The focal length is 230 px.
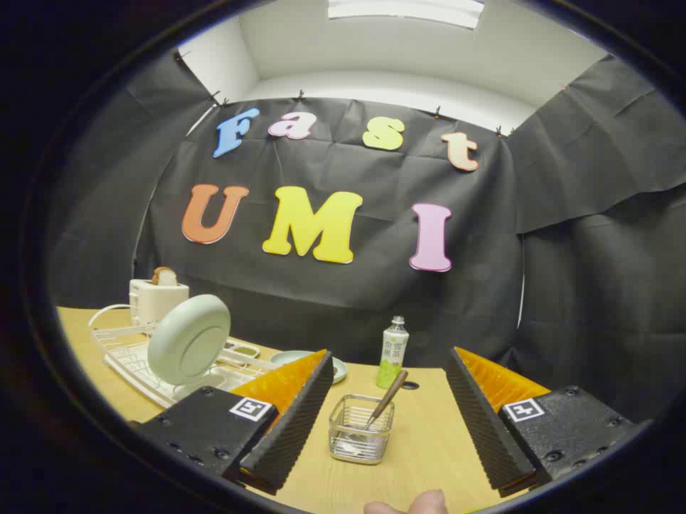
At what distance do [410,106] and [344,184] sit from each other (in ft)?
2.30

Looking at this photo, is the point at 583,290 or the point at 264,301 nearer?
the point at 583,290

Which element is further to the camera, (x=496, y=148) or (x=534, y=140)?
(x=496, y=148)

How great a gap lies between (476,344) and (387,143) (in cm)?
105.4

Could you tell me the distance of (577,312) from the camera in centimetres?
40.9

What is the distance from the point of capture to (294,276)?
82.1cm

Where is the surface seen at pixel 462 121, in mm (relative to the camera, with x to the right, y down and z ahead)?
(602, -883, 931)

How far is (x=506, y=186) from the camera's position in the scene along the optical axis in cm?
83.1

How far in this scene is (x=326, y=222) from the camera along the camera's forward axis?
0.86m

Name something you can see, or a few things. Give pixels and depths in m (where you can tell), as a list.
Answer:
- toaster (157, 300)
- plate (189, 339)
- shallow dish (339, 368): 0.536 m
- spoon (386, 398)
- small wire basket (361, 429)
- white dish rack (137, 357)

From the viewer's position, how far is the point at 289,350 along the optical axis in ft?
2.51

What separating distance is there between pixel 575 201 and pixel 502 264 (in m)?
0.43

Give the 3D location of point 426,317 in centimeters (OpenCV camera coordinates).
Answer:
(29.9, 25.5, 77.4)

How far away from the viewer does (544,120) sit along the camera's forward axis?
1.848 feet

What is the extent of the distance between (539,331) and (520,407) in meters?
0.85

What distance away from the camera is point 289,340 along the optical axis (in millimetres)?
773

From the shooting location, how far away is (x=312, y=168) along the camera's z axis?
34.76 inches

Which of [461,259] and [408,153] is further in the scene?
[408,153]
